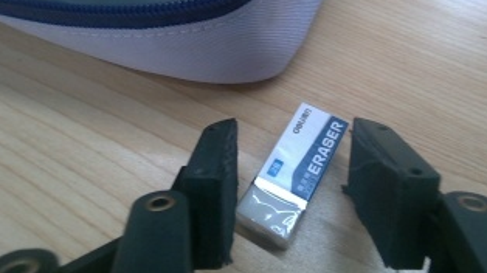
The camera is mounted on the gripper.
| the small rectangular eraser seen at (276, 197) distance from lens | 3.8 inches |
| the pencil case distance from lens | 3.6 inches |
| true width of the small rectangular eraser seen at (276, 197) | 0.6 inches |
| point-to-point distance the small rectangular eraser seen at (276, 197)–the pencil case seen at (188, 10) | 2.3 inches |
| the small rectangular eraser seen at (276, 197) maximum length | 1.7 inches |
